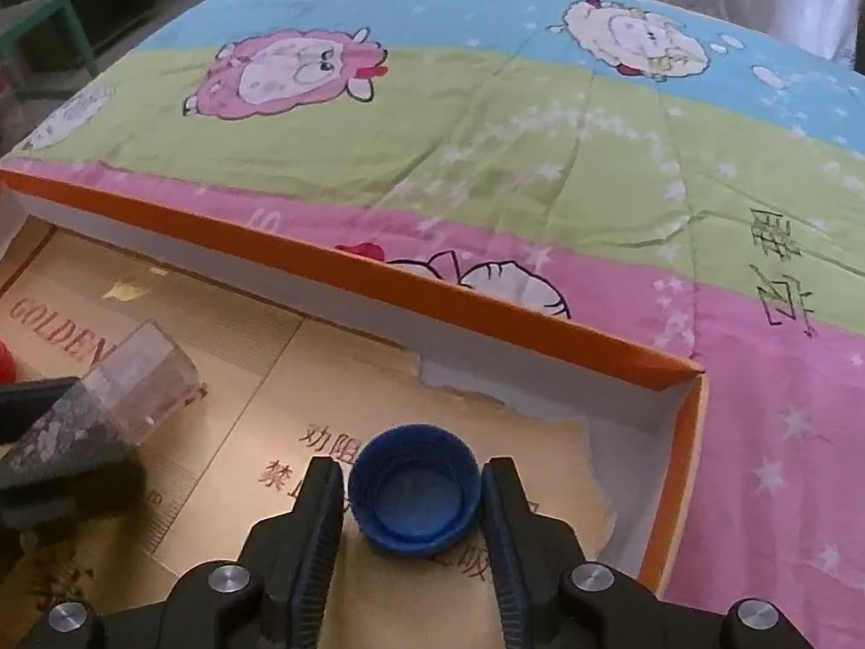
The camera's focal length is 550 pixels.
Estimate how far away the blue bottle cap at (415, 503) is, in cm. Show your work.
Actual span: about 3.0 cm
Edge pixels: (415, 424), (415, 557)
Apparent span = 557 - 424 = 133 px
Distance = focal length * actual span / apparent span = 550 * 3.0 / 133 = 12.4 cm
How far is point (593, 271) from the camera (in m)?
0.172
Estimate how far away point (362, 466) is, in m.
0.121
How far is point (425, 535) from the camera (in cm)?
11.8
